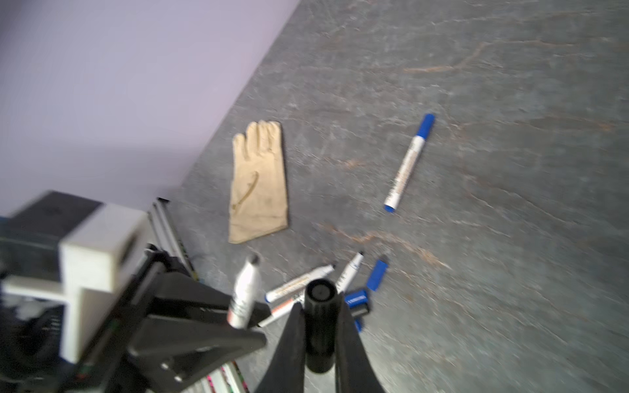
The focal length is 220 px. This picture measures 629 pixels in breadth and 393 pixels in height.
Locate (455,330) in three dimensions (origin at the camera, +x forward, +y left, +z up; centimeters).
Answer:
(22.5, -14.0, -13.5)

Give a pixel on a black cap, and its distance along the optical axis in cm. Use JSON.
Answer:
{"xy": [319, 327], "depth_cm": 8.1}

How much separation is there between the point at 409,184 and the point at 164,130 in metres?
0.587

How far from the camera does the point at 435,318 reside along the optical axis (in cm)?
23.7

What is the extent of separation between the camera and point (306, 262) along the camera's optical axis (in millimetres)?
334

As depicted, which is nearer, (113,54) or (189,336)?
(189,336)

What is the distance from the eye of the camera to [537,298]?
0.204 meters

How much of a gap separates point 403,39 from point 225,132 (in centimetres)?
44.0

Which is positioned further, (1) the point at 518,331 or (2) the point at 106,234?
(1) the point at 518,331

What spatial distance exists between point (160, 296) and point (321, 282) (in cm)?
13.5

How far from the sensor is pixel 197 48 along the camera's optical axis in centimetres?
52.1

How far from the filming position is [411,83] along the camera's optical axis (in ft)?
1.122

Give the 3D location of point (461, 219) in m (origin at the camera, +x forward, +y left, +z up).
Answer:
(0.253, -0.164, -0.033)

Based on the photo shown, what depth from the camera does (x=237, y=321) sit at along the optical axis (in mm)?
150

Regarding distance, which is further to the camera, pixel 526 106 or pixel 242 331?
pixel 526 106

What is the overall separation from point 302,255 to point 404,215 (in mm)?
160

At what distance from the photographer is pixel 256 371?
0.319 metres

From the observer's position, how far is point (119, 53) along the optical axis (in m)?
0.447
